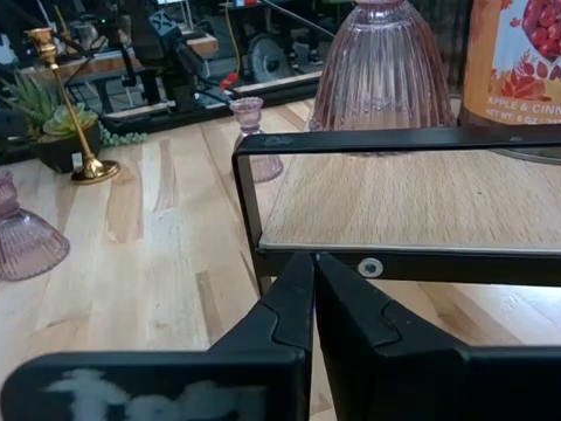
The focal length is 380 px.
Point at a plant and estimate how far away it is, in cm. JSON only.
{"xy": [36, 99], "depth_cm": 54.4}
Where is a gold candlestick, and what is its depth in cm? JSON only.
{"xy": [96, 171], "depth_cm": 52.9}
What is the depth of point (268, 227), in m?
0.13
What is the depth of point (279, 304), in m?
0.07
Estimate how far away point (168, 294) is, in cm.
31.7
